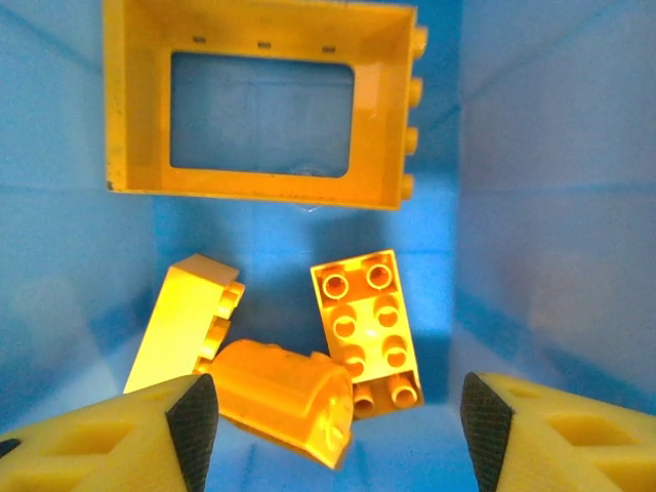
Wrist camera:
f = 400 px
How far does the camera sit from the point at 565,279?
9.8 cm
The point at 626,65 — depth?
8.0 cm
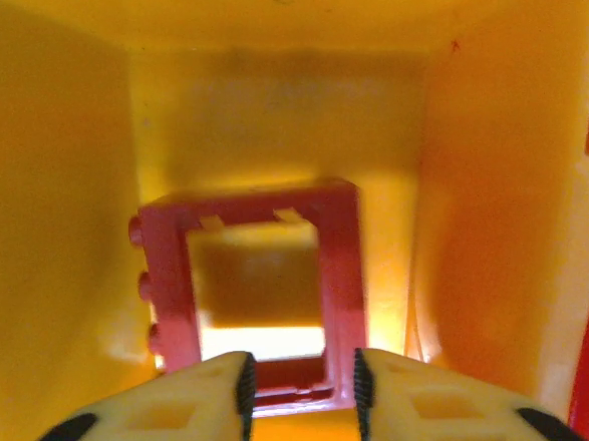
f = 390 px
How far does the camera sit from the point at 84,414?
6.3 cm
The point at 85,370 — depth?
10.6 cm
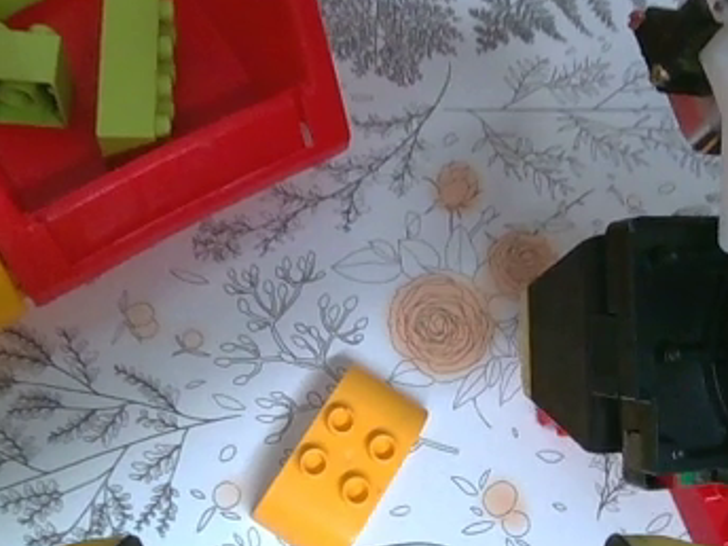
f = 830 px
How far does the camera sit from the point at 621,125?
34.4 cm
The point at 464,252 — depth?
31.5 cm
